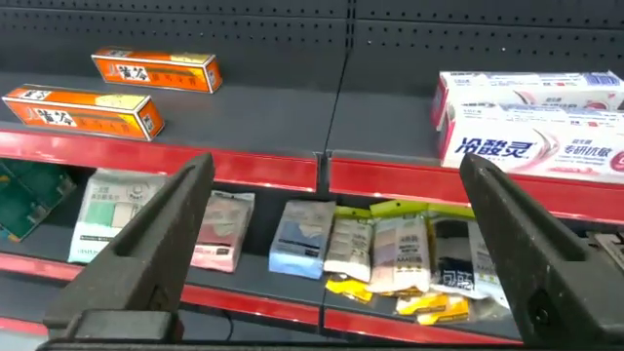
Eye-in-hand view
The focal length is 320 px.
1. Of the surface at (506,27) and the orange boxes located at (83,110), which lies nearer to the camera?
orange boxes located at (83,110)
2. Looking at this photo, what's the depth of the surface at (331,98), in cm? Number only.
45.4
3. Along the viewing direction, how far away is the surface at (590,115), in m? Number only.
0.299
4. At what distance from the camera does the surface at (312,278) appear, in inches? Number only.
27.7
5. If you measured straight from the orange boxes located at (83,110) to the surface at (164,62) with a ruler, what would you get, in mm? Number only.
128
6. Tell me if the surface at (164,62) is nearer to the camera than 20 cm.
No
